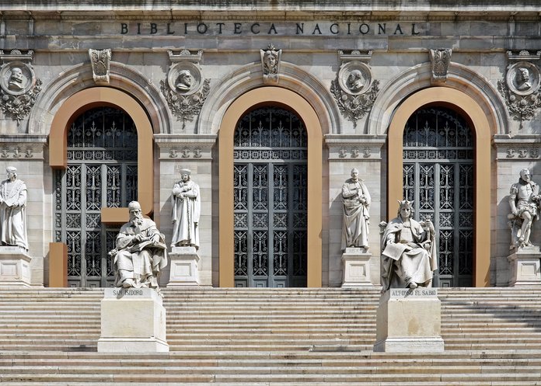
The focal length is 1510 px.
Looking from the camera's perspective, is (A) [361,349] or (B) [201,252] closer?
(A) [361,349]

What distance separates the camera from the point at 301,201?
42.6 meters

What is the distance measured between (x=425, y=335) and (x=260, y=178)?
1167 cm

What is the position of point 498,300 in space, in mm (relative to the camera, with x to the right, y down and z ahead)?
(5650, 2657, 37313)

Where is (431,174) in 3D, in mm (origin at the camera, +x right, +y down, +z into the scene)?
(4551, -529, 42719)

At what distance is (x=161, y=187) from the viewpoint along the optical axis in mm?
41969

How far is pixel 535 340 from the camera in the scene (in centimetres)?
3366

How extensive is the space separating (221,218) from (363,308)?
22.7 ft

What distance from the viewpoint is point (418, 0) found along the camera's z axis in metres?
41.9

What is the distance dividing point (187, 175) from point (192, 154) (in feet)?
4.28

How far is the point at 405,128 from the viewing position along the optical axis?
42.7 metres

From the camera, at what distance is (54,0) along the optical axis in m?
41.8

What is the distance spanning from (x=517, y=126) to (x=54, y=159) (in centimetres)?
1299

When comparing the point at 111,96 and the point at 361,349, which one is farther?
the point at 111,96

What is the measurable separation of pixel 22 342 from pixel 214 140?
1025 centimetres

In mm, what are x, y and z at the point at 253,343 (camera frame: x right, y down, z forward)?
(-391, 3375, 33720)

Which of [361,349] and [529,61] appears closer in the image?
[361,349]

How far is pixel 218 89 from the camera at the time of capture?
42.4 metres

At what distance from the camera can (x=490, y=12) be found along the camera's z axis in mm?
41967

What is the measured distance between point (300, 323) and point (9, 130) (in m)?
11.5

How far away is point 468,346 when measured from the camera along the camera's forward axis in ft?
109
